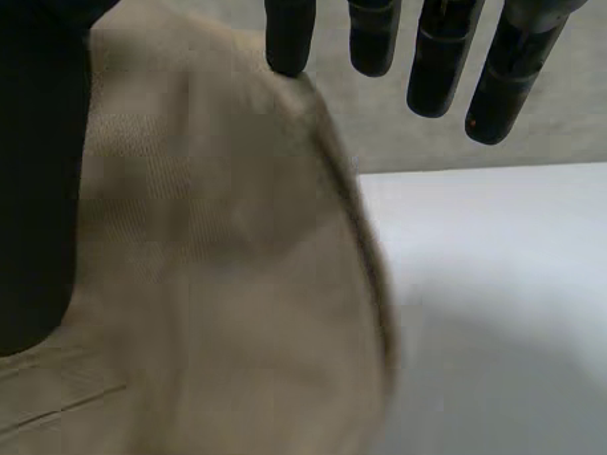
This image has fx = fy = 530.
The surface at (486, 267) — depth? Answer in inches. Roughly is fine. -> 15 inches
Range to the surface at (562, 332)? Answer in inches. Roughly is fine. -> 12 inches
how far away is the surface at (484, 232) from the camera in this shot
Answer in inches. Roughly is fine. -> 16 inches
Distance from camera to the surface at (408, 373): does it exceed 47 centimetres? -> no
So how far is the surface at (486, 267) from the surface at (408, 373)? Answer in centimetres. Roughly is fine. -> 12 centimetres
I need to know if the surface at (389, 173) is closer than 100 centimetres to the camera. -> yes
